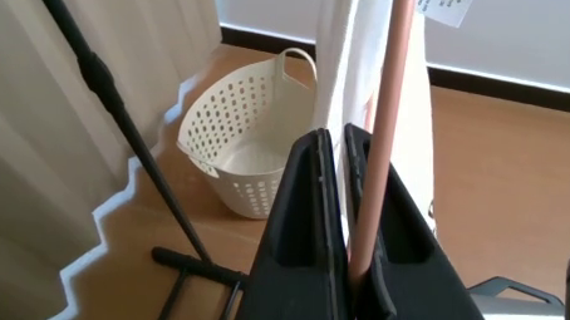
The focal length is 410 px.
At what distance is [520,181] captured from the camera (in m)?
1.262

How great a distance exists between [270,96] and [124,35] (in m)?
0.455

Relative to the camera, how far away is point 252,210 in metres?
1.205

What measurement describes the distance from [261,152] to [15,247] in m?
0.722

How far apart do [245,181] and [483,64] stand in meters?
0.929

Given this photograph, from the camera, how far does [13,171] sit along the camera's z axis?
0.911 metres

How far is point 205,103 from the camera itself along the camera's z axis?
3.862 ft

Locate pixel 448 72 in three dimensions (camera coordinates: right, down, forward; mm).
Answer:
(591, -316, 1430)

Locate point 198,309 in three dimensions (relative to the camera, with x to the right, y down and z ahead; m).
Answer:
(-0.234, 0.410, 1.121)

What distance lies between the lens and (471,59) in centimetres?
136.3

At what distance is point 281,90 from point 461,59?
638 millimetres

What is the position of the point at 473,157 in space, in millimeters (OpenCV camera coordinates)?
(635, -8, 1329)

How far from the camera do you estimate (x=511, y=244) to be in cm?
115.6

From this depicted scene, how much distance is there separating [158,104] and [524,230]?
1.222 m

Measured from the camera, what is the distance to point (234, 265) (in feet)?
3.896

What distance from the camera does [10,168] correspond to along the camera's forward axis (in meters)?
0.902

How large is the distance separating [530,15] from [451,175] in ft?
1.752

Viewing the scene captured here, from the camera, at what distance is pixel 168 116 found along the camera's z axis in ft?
4.841
